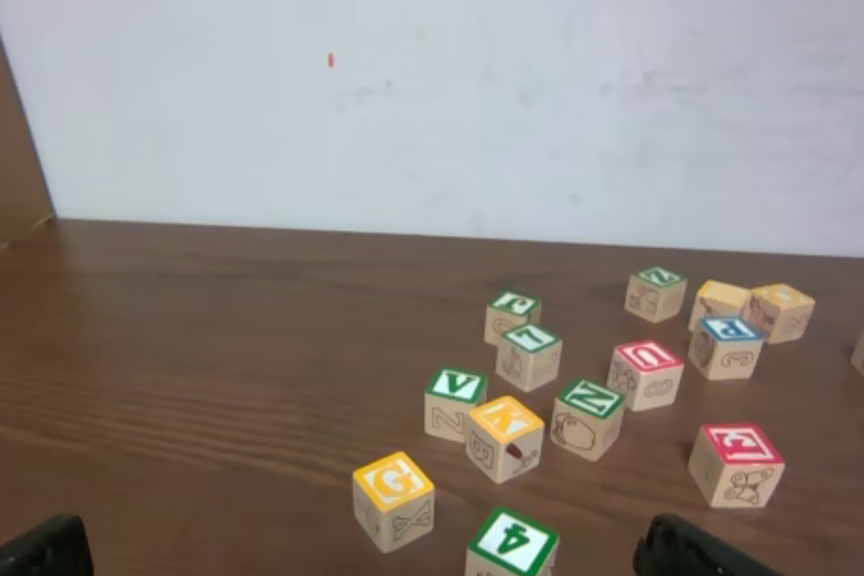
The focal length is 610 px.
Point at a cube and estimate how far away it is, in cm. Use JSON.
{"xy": [735, 464], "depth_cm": 29.1}
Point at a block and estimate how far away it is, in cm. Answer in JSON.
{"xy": [513, 548], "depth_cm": 25.6}
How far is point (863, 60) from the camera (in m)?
0.467
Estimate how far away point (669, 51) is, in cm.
49.4
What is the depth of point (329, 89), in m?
0.572
